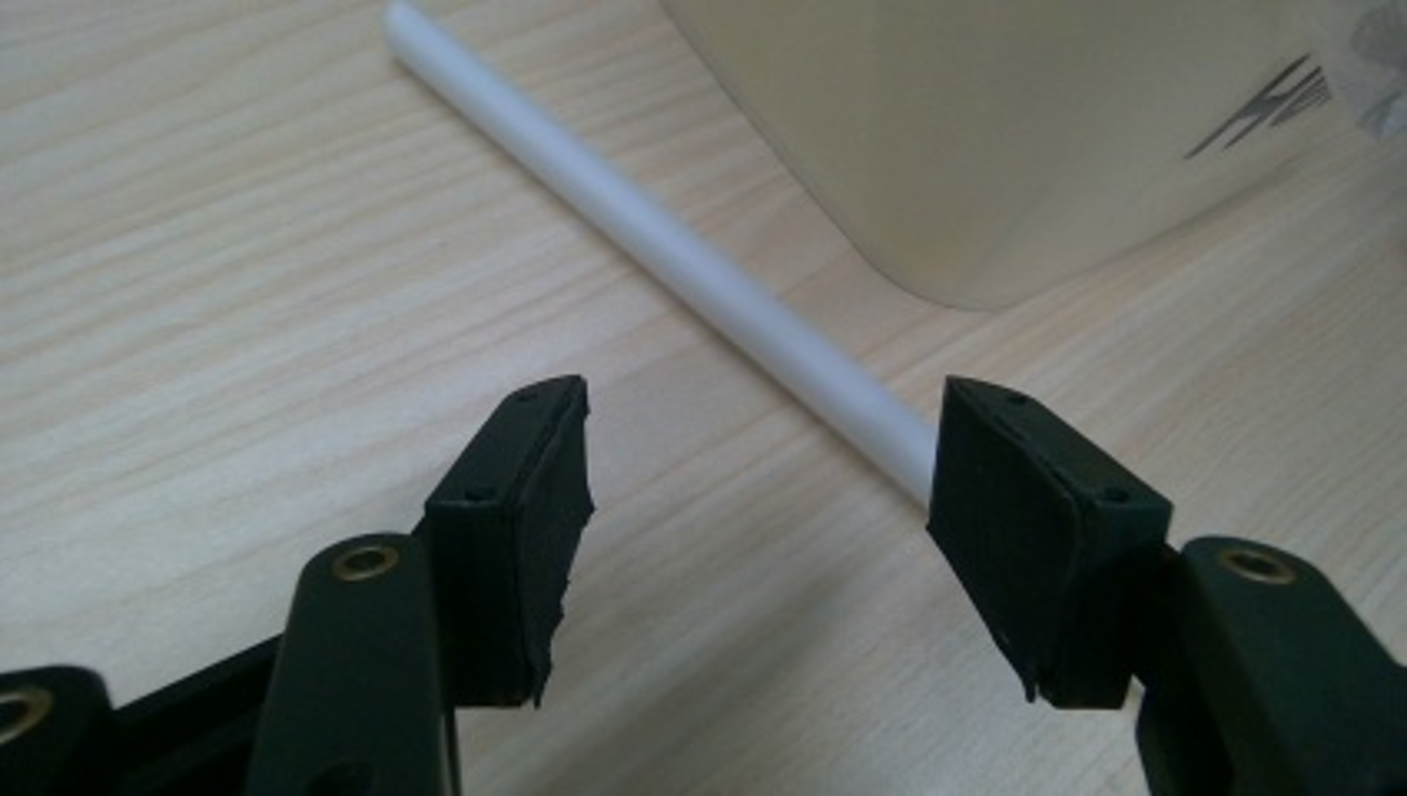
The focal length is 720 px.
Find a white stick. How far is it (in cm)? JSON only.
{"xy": [814, 369], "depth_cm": 13.4}
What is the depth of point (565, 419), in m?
0.091
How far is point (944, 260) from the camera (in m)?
0.143
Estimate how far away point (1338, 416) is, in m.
0.159
